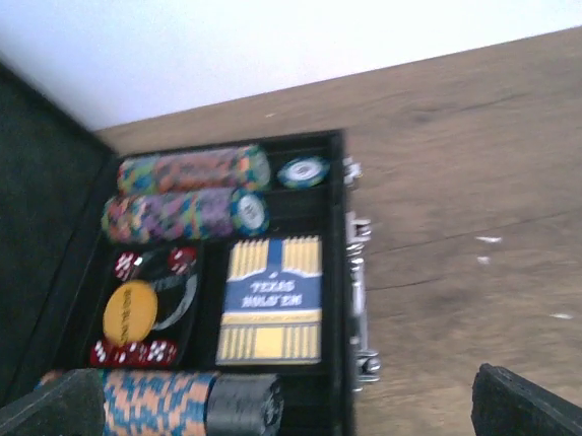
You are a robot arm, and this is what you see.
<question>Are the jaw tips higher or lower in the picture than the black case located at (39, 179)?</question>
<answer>In the picture, the jaw tips appear lower than the black case located at (39, 179).</answer>
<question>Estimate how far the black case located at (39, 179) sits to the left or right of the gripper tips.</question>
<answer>The TCP must translate sideways to align with the black case located at (39, 179), by 8 in left.</answer>
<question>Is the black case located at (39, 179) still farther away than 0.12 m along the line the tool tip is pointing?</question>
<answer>yes</answer>
